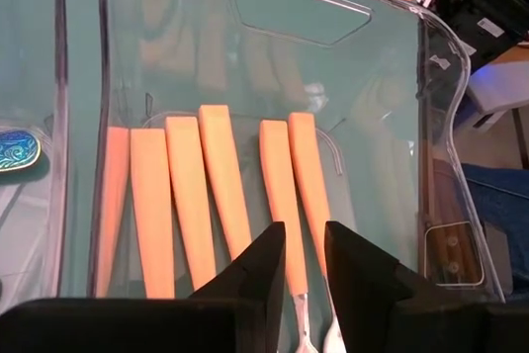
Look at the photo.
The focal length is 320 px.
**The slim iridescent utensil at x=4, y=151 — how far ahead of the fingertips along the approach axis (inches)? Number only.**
2

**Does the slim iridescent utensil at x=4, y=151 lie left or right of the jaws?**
left

